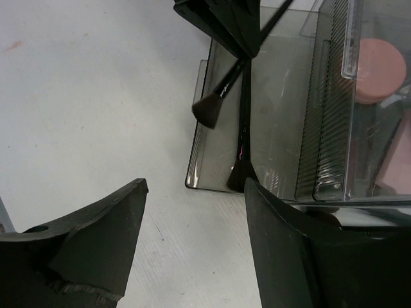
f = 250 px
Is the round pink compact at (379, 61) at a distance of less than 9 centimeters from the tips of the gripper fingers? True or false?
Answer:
false
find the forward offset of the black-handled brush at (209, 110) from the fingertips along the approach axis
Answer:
approximately 0.107 meters
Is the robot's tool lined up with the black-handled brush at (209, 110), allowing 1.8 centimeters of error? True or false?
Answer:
false
